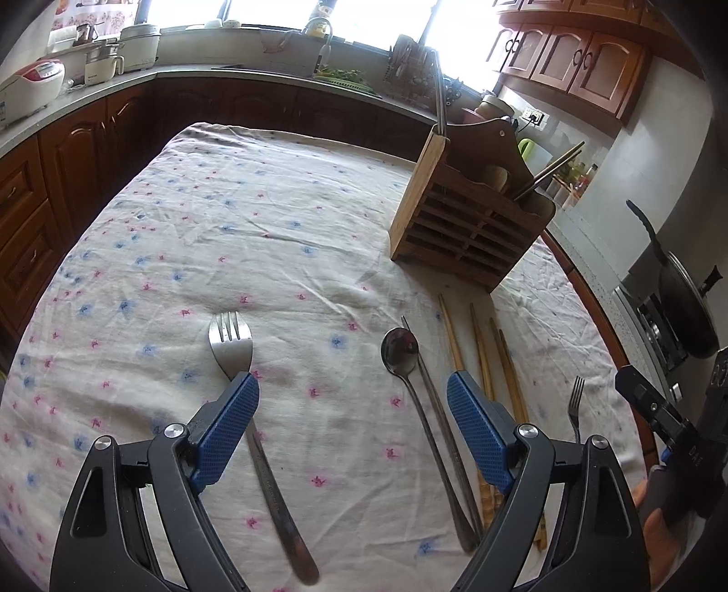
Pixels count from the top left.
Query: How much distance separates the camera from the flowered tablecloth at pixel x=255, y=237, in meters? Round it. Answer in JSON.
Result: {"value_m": 0.25}
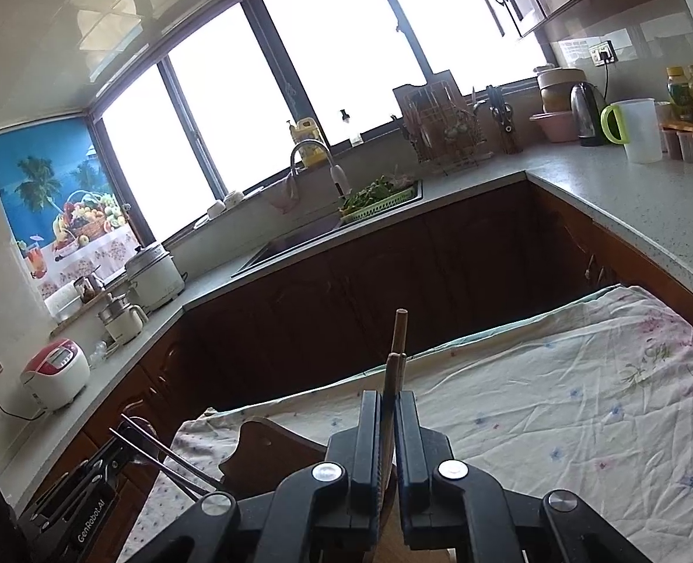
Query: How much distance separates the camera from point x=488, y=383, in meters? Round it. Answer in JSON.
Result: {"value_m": 0.38}
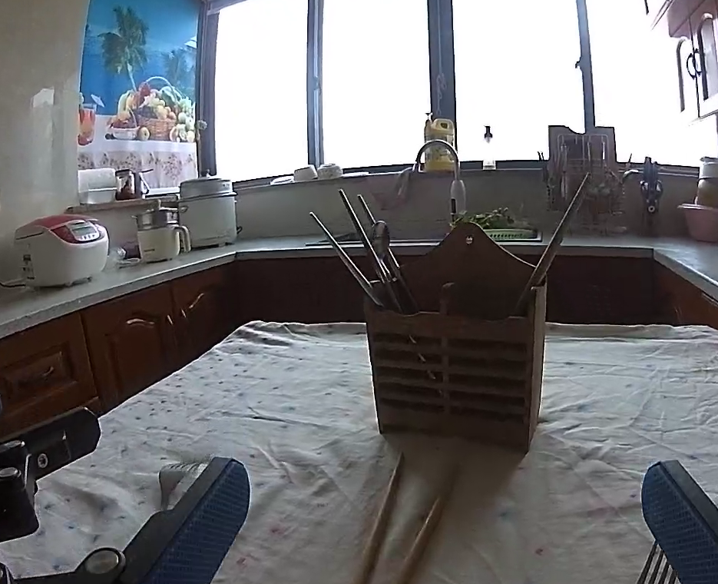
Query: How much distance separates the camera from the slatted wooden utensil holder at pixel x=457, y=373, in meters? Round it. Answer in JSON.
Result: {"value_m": 0.38}
